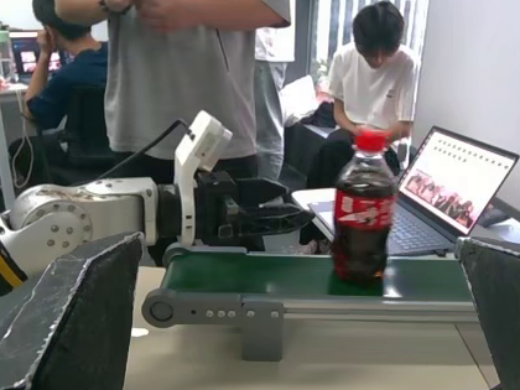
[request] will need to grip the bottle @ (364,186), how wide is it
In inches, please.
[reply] 2.2 in
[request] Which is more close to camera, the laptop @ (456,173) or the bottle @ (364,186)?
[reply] the bottle
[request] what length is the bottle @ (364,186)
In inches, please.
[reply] 6.0 in
